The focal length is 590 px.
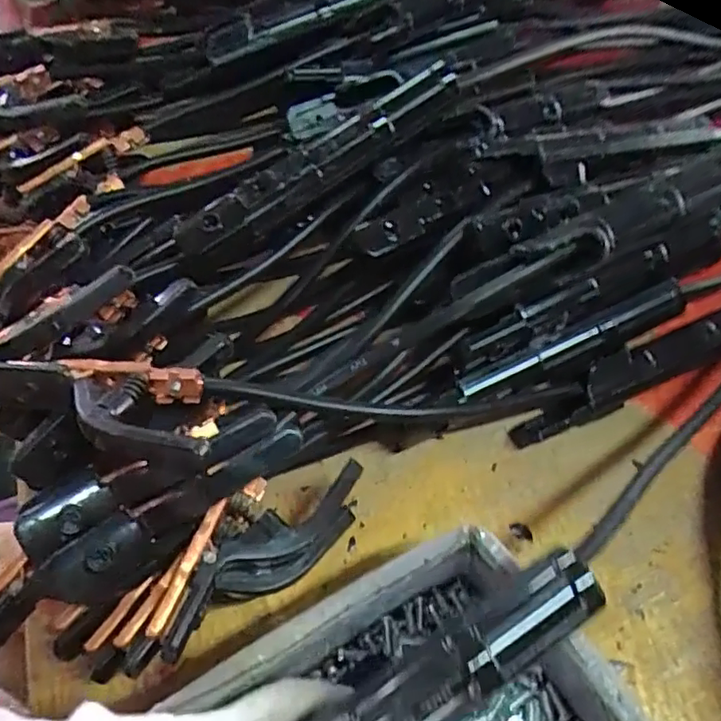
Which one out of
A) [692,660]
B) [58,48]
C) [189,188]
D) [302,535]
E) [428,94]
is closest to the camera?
[302,535]

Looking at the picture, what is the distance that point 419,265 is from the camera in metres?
0.34

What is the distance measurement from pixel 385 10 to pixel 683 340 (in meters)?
0.33

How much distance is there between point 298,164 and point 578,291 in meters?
0.18

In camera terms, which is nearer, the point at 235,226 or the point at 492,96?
the point at 235,226

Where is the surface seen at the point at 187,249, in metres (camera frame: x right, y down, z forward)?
(-0.105, -0.067, 0.359)

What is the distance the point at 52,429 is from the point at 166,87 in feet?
0.99

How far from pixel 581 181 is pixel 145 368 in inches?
10.83

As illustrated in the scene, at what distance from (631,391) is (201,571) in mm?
263

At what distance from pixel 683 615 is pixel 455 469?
140 millimetres

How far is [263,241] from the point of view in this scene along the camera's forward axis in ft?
1.22

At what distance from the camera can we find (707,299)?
42.0 centimetres

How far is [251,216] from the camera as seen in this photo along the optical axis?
1.140 ft

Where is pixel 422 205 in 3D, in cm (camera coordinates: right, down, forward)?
(3.8, -9.3, 35.7)

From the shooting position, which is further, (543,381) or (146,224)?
(146,224)

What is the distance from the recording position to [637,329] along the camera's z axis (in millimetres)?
362

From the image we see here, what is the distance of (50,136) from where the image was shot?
1.455 feet

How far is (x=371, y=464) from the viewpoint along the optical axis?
13.96 inches

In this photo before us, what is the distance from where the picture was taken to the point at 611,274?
0.35 metres

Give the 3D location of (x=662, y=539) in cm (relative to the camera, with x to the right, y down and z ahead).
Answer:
(16.9, 10.0, 33.2)

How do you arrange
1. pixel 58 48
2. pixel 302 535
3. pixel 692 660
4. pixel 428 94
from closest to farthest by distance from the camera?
pixel 302 535
pixel 692 660
pixel 428 94
pixel 58 48

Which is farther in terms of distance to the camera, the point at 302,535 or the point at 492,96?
the point at 492,96

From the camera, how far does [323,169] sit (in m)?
0.36
